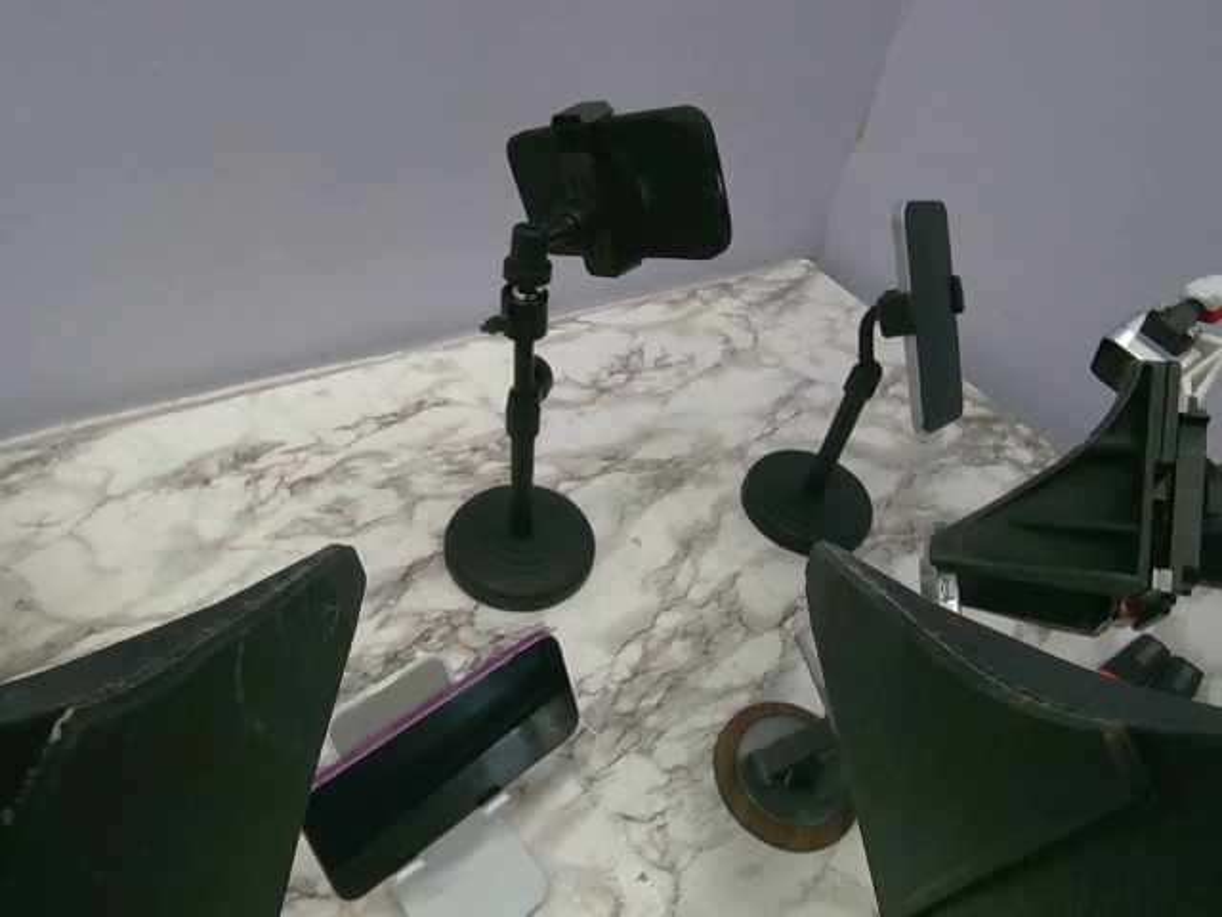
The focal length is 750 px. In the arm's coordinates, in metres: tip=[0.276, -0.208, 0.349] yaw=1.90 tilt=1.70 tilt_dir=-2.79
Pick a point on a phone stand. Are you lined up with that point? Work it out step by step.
Phone stand: pixel (478, 870)
Spot straight below the gripper: below the image
Error right in the image ~ -0.024 m
Error up in the image ~ 0.053 m
Image right, in the arm's axes = (cos(yaw), sin(yaw)) = (cos(1.90), sin(1.90)) = (-0.323, 0.946)
Image up, in the arm's axes = (-sin(yaw), cos(yaw)) = (-0.946, -0.323)
Move = error right * image right + error up * image up = -0.024 * (-0.323, 0.946) + 0.053 * (-0.946, -0.323) = (-0.042, -0.040) m
New position = tip + move = (0.276, -0.208) + (-0.042, -0.040) = (0.234, -0.248) m
Length of the move = sqrt((-0.042)**2 + (-0.040)**2) = 0.058 m
Lined up (within 0.02 m)? 0.058 >= 0.02, so no
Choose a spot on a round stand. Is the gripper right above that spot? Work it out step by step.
Round stand: pixel (510, 574)
Spot straight below the gripper: below the image
Error right in the image ~ -0.028 m
Error up in the image ~ 0.244 m
Image right, in the arm's axes = (cos(yaw), sin(yaw)) = (cos(1.90), sin(1.90)) = (-0.323, 0.946)
Image up, in the arm's axes = (-sin(yaw), cos(yaw)) = (-0.946, -0.323)
Move = error right * image right + error up * image up = -0.028 * (-0.323, 0.946) + 0.244 * (-0.946, -0.323) = (-0.222, -0.105) m
New position = tip + move = (0.276, -0.208) + (-0.222, -0.105) = (0.054, -0.313) m
Length of the move = sqrt((-0.222)**2 + (-0.105)**2) = 0.246 m
Lined up (within 0.02 m)? 0.246 >= 0.02, so no
